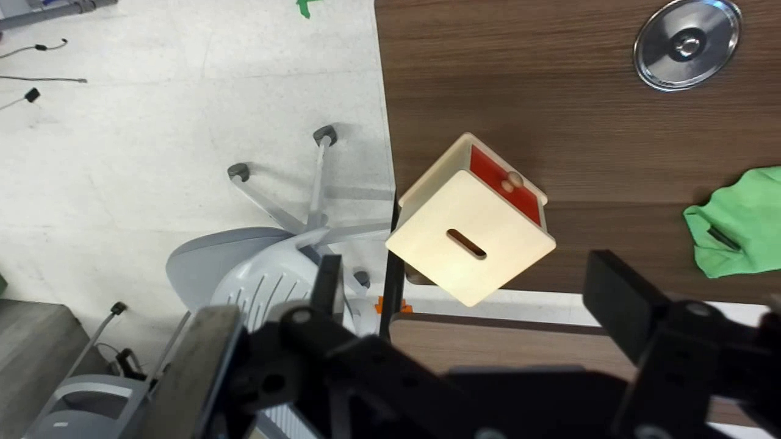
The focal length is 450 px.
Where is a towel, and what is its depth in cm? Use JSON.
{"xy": [747, 222], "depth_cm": 57.0}
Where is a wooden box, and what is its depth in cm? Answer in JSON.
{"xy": [470, 235], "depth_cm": 56.3}
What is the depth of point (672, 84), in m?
0.514
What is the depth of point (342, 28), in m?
1.310
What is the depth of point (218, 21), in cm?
138.4
